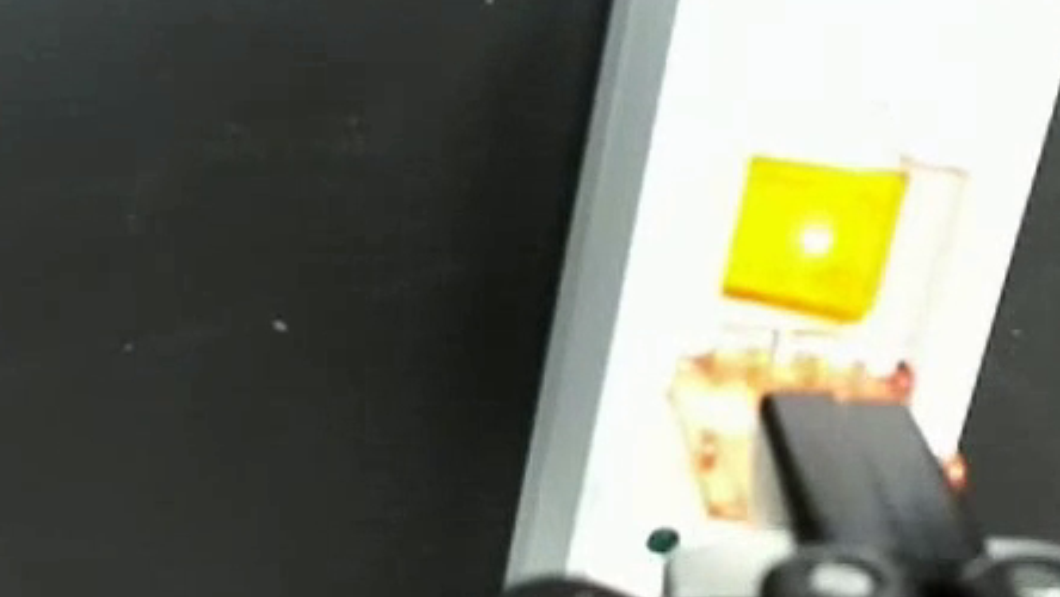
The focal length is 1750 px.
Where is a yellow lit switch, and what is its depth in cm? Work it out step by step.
Pixel: (817, 237)
Endpoints: (737, 218), (891, 252)
Span in pixels = sqrt((891 - 737)^2 + (252 - 218)^2) = 158 px
Actual span ≈ 2.1 cm
Depth = focal length * actual span / span in pixels = 1750 * 2.1 / 158 = 23.3 cm
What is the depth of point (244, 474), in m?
0.266
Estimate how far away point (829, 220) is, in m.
0.226
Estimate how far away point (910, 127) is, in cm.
22.2
